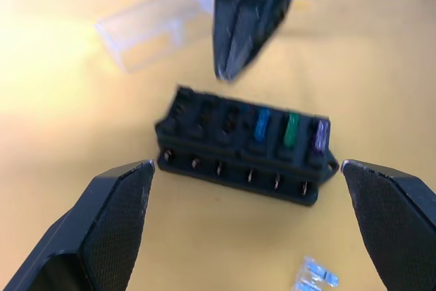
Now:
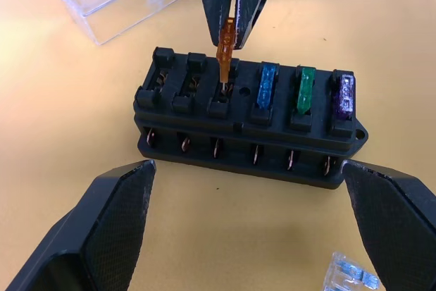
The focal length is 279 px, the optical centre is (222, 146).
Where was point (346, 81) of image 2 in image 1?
[322, 126]
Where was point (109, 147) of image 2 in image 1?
[132, 159]
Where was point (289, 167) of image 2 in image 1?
[276, 187]
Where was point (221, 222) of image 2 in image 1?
[219, 226]
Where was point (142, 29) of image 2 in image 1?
[164, 63]
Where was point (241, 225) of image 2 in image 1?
[235, 230]
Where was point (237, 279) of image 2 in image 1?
[228, 271]
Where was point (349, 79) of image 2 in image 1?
[325, 124]
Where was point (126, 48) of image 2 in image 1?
[150, 77]
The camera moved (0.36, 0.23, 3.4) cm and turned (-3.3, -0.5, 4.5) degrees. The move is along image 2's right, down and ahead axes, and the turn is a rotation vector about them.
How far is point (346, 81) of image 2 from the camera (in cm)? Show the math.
Same point in image 1: (322, 126)
Lens distortion: small
Without the rotation = (322, 126) rotated by (3.3, 0.5, -4.5) degrees = (323, 102)
Shift in x = 323 − 346 = -23 px
Pixels from centre = 323 − 222 = 101 px
Depth = (focal length × move right − pixels from centre × move ahead) / shift = (279 × 0.36 − 101 × 3.4) / (-23) = (100.44 − 343.4) / (-23) = -242.96 / (-23) = 10.6 cm
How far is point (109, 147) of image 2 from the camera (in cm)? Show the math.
Same point in image 1: (132, 159)
Lens distortion: small
Without the rotation = (132, 159) rotated by (3.3, 0.5, -4.5) degrees = (135, 150)
Shift in x = 135 − 109 = 26 px
Pixels from centre = 135 − 222 = -87 px
Depth = (focal length × move right − pixels from centre × move ahead) / shift = (279 × 0.36 − (-87) × 3.4) / 26 = (100.44 − (-295.8)) / 26 = 396.24 / 26 = 15.2 cm
